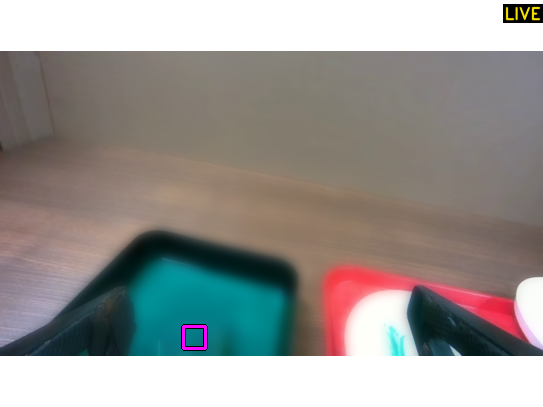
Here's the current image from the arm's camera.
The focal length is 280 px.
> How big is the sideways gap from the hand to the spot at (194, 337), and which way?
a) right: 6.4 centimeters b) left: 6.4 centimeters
b) left: 6.4 centimeters
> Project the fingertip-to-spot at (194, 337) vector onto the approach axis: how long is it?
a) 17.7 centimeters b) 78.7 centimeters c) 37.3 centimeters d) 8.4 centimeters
d) 8.4 centimeters
